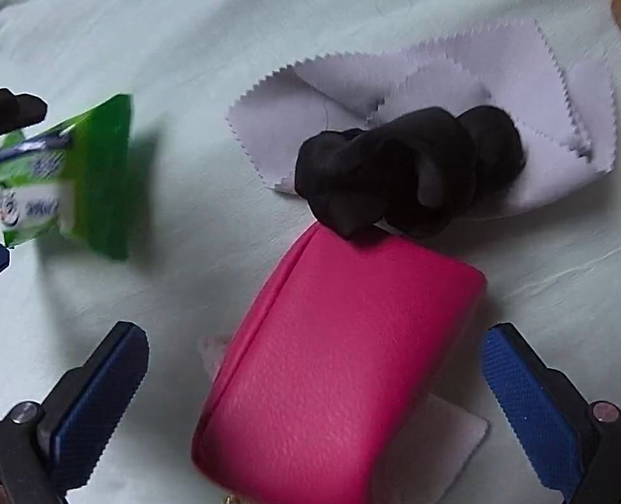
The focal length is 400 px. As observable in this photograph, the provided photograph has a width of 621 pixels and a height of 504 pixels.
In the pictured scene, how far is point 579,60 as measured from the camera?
12.2 centimetres

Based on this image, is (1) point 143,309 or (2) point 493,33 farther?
(1) point 143,309

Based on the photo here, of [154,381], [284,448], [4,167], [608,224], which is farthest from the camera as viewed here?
[154,381]

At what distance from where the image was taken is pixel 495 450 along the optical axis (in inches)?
5.87

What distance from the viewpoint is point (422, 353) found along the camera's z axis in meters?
0.107

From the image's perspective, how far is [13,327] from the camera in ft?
0.734

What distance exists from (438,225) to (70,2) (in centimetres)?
26.4

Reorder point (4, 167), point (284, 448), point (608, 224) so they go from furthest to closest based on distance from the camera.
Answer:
point (4, 167) > point (608, 224) > point (284, 448)

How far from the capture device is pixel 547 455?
0.070 meters

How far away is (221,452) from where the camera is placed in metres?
0.105

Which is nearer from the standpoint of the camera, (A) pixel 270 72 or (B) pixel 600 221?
(B) pixel 600 221

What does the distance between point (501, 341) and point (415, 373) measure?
0.027 metres

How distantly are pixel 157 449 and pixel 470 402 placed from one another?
17.0cm

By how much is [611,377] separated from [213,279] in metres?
0.189

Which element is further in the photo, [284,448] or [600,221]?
[600,221]

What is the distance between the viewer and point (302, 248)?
0.425 ft

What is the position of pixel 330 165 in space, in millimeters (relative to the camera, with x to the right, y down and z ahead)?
(6, -25, 112)

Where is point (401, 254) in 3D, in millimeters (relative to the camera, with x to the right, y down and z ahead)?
(28, 1, 118)

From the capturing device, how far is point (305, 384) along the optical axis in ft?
0.348

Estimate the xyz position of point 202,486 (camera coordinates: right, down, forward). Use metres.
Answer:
(-0.061, 0.136, 0.191)

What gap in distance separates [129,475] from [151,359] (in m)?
0.097

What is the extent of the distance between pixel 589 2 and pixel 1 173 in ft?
0.966

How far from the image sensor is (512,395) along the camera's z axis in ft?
0.301
